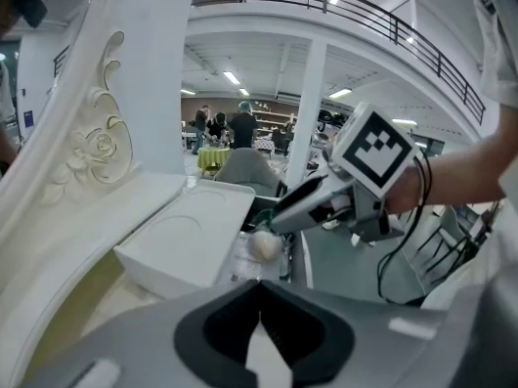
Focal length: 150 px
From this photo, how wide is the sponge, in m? 0.059 metres
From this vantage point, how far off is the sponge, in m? 0.251 metres
